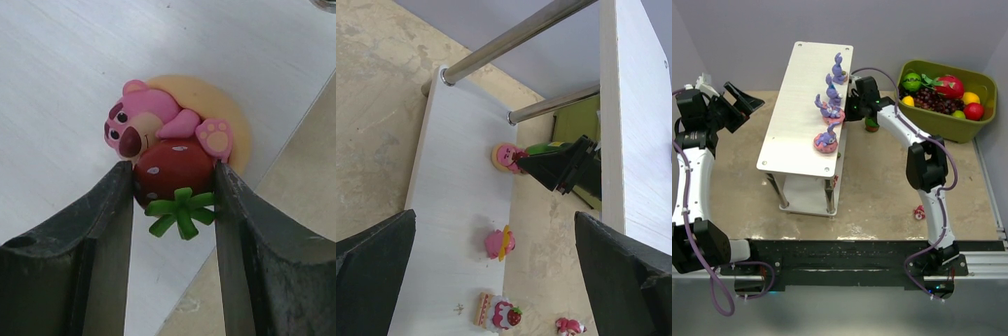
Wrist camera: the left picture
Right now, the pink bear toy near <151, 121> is 20mm from the gripper tips.
